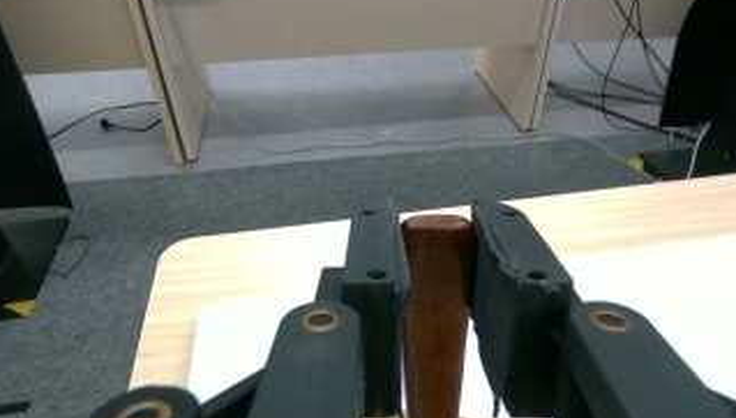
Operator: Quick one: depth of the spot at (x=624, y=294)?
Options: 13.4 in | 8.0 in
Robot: 13.4 in
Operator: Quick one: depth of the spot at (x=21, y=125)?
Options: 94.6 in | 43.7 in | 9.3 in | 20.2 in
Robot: 43.7 in
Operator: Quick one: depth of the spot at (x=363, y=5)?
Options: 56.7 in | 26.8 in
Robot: 56.7 in
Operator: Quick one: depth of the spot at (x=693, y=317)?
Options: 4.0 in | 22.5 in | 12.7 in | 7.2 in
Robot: 12.7 in
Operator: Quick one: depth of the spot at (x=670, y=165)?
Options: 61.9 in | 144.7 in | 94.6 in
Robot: 61.9 in
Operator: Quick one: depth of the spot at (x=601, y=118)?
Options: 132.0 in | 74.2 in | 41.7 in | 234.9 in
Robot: 74.2 in
